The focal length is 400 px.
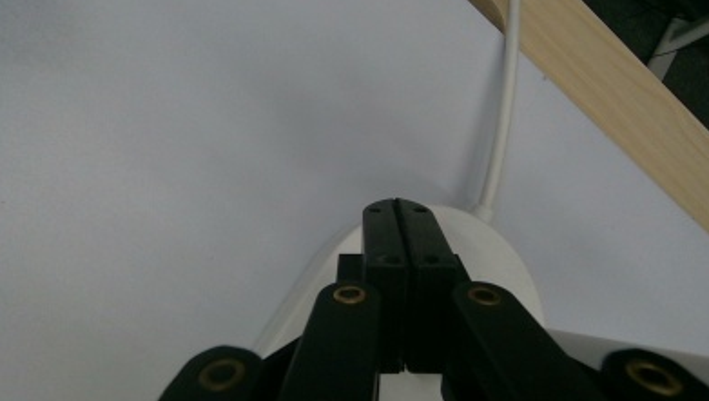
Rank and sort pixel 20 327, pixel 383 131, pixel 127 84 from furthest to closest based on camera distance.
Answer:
pixel 383 131 > pixel 127 84 > pixel 20 327

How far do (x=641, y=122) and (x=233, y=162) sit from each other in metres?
0.248

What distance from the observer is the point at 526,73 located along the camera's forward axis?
8.52 inches

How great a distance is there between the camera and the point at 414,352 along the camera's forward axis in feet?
0.255

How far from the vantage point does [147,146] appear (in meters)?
0.152

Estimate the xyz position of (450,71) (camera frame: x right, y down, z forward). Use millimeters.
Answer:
(49, -66, 202)

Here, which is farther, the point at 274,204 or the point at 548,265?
the point at 548,265

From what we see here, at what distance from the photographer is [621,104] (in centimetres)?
24.5

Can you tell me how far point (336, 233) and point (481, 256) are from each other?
0.060 meters

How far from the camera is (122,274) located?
14.2cm

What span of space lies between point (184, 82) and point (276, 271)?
0.086 m

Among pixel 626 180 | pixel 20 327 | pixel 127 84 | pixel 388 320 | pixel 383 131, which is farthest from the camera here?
pixel 626 180

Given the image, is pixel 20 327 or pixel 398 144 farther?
pixel 398 144

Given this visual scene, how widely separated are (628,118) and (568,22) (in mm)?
73

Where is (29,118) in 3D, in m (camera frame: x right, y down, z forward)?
(-0.118, -0.030, 0.142)

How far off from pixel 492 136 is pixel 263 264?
129 millimetres

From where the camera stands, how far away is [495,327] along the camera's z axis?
6.2 cm

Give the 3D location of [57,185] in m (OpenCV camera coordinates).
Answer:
(-0.107, -0.005, 0.141)

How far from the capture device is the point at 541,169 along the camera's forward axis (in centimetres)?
20.7

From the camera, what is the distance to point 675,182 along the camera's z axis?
0.246 metres

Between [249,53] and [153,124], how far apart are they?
2.00 inches

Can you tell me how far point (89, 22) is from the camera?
0.154 m

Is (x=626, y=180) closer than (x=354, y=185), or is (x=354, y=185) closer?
(x=354, y=185)
